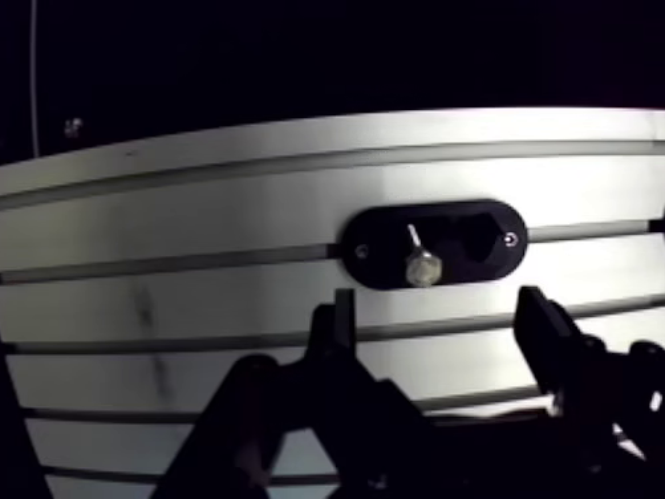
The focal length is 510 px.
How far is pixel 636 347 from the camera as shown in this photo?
12.6cm

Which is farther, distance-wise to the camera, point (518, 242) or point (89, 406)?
point (89, 406)

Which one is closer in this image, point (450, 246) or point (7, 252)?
point (450, 246)

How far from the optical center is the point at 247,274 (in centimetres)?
28.6

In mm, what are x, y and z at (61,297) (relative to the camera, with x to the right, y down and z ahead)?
(-174, 31, 292)

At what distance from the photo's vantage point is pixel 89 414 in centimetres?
31.1

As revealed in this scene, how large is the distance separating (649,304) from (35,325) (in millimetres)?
409

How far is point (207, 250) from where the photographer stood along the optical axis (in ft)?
0.933

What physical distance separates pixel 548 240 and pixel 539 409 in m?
0.108

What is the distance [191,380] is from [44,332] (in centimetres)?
10.8

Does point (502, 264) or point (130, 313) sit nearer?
point (502, 264)

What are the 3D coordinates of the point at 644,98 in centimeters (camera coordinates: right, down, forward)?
(19.3, -9.5, 26.4)

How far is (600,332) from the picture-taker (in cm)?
28.8

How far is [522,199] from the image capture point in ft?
0.903

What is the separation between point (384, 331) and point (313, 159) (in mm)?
107

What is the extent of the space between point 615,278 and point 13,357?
40.4 centimetres

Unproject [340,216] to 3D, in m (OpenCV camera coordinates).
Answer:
(0.004, -0.018, 0.280)

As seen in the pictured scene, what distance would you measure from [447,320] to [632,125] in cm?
16.7

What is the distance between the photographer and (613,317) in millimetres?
286

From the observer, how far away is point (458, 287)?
0.284 meters

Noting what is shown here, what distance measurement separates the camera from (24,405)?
1.007 feet
